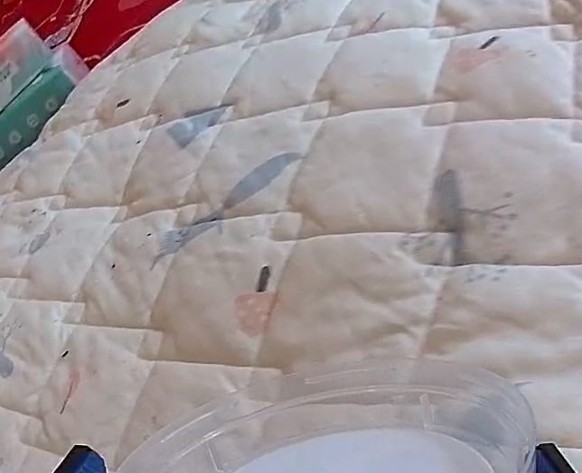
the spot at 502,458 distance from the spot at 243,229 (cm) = 20
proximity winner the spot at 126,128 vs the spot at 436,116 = spot at 436,116
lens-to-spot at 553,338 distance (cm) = 18
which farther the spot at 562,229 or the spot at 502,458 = spot at 562,229
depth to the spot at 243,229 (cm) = 29
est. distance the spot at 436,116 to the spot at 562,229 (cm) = 10
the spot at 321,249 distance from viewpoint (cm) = 26
